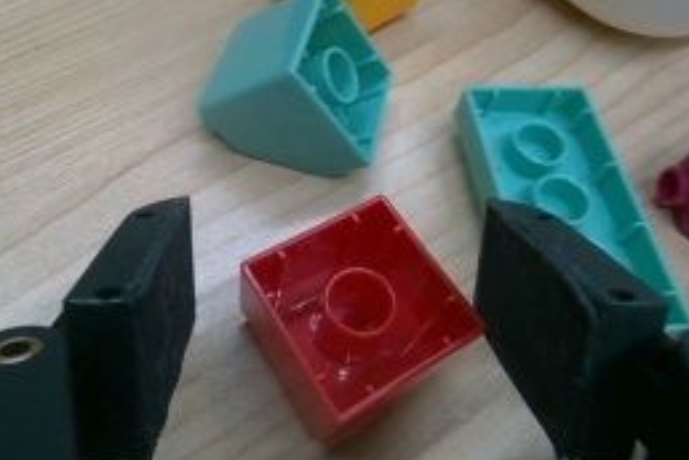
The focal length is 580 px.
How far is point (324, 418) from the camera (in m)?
0.095
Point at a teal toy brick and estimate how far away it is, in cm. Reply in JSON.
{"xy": [295, 97], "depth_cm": 12.1}
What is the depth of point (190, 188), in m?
0.137
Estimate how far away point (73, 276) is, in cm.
12.3
